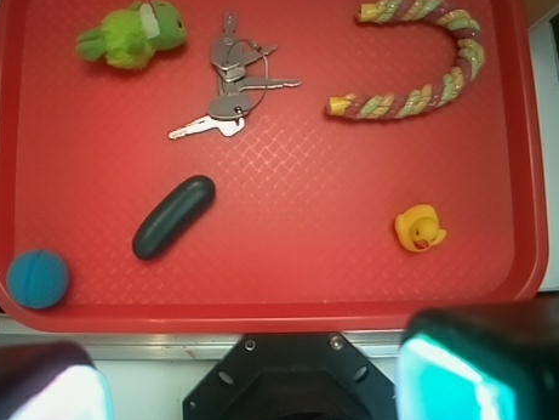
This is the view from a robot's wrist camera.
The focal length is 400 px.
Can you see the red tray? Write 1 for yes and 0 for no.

1

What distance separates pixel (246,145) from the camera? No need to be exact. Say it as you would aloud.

Three hundred two millimetres

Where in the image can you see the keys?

(237,88)

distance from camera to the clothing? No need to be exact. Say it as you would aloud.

Not in the image

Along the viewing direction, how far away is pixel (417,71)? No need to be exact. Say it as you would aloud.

Three hundred nineteen millimetres

